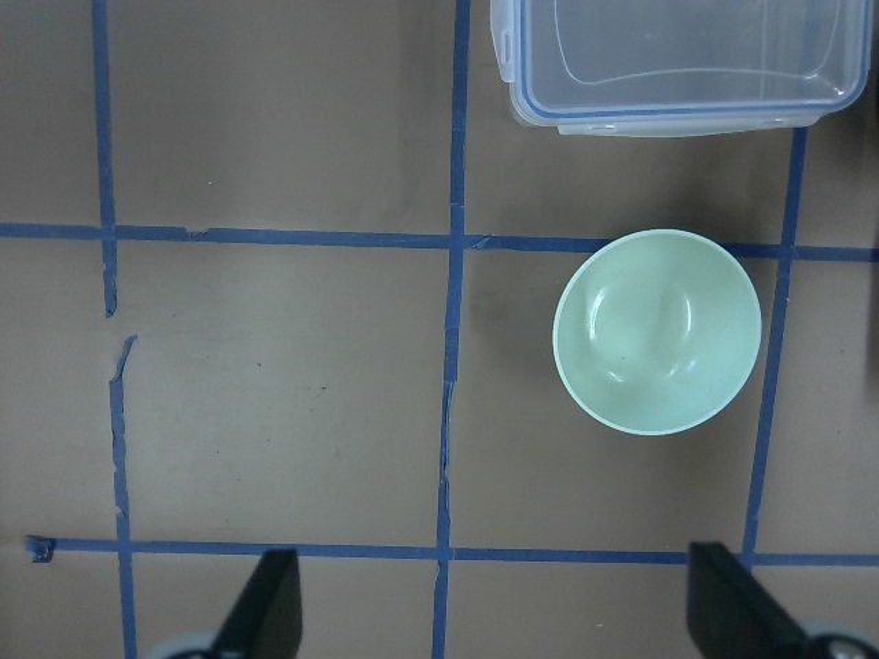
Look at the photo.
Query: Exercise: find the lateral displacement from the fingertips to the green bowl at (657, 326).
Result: It's 14.3 centimetres right.
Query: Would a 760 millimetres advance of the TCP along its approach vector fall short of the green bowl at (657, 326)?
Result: No.
